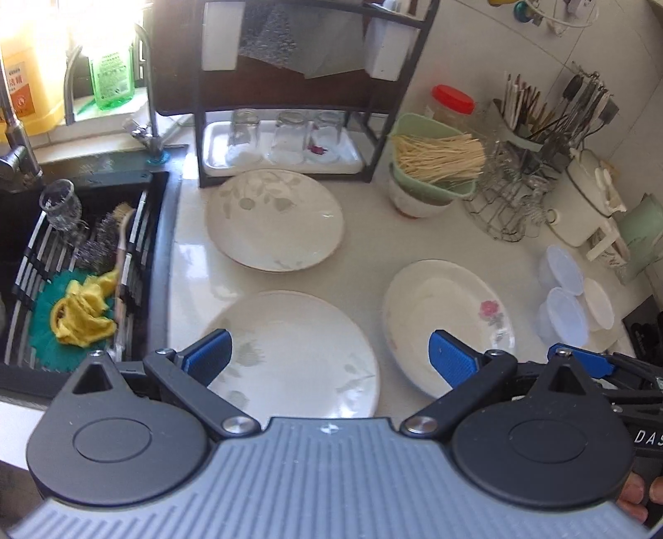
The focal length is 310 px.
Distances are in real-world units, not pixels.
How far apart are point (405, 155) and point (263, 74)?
247mm

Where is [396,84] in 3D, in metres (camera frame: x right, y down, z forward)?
(0.096, -0.259, 0.396)

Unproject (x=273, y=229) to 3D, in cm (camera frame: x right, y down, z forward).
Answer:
(-7.9, -4.3, 42.5)

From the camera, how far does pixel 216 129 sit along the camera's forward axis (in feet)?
1.67

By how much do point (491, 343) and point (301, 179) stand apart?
0.37 meters

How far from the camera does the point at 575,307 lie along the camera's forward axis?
43.4cm

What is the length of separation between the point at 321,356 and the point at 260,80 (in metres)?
0.40

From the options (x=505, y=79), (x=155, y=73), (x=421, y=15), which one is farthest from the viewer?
(x=505, y=79)

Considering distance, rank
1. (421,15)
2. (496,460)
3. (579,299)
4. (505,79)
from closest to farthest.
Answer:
(496,460)
(421,15)
(579,299)
(505,79)

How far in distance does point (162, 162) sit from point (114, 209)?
116mm

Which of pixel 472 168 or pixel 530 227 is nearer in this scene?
pixel 472 168

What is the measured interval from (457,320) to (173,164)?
0.51 meters

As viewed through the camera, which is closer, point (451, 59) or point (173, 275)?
point (173, 275)

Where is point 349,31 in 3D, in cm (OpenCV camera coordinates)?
(2.4, -29.7, 32.1)

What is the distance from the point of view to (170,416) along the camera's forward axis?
0.06 meters

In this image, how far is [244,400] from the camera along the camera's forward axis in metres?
0.29

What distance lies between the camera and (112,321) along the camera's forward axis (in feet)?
1.16

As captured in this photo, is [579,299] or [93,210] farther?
[579,299]

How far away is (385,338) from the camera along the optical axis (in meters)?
0.34

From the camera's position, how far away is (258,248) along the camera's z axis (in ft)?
1.32

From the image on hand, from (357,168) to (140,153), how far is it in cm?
39.7

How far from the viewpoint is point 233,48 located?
0.952 feet

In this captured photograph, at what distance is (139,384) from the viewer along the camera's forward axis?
0.08 meters
